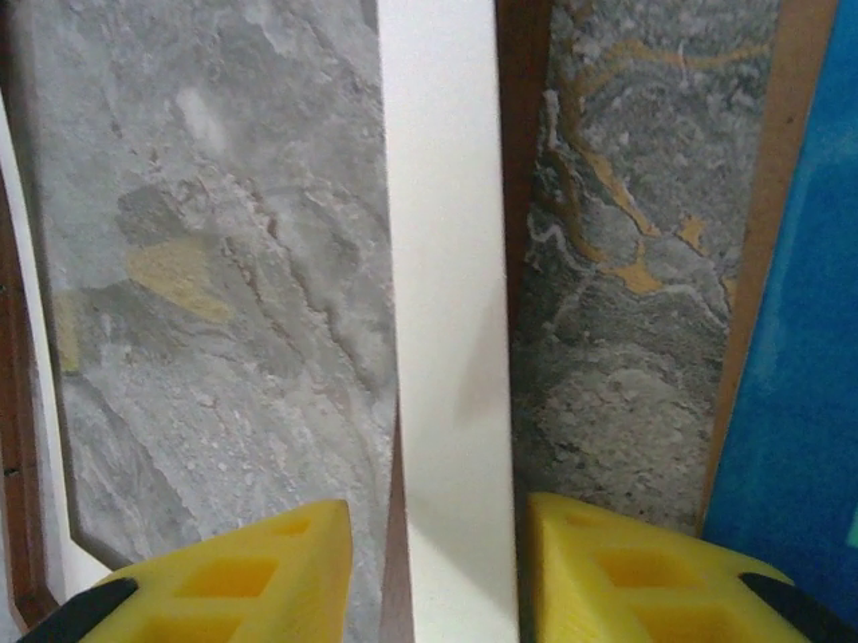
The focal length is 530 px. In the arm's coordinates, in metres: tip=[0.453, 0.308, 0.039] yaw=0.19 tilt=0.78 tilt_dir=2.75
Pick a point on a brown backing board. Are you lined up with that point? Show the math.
Brown backing board: pixel (806, 23)
Going straight down, the gripper lands at: (436, 520)
Offset right in the picture ≈ 0.053 m
Offset up in the picture ≈ 0.073 m
Picture right, in the arm's axes = (cos(yaw), sin(yaw)) = (cos(0.19), sin(0.19)) = (0.982, 0.189)
Picture up, in the arm's axes = (-sin(yaw), cos(yaw)) = (-0.189, 0.982)
Move = offset right × picture right + offset up × picture up = 0.053 × (0.982, 0.189) + 0.073 × (-0.189, 0.982) = (0.038, 0.082) m
New position = tip + move = (0.453, 0.308) + (0.038, 0.082) = (0.491, 0.390) m
Distance to move = √(0.038² + 0.082²) = 0.090 m
Lined up (within 0.02 m)? 0.090 ≥ 0.02, so no
